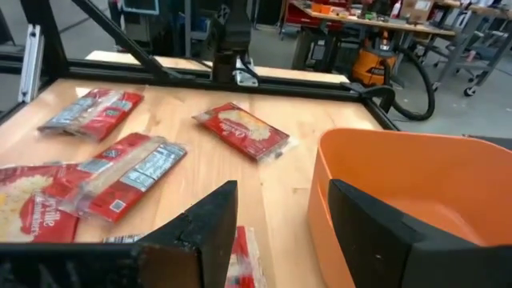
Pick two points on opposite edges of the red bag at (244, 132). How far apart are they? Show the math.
True size: about 16.6 cm
Edges: (207, 111), (281, 153)
Size in the image = sqrt((281 - 207)^2 + (153 - 111)^2) = 85 px
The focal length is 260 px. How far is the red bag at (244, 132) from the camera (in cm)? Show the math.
Distance = focal length * true size / size in the image = 260 * 16.6 / 85 = 50.8 cm
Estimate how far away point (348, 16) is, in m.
2.759
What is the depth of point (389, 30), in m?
2.960
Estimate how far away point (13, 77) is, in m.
0.537
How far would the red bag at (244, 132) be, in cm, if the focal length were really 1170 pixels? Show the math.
Distance = focal length * true size / size in the image = 1170 * 16.6 / 85 = 228.5 cm
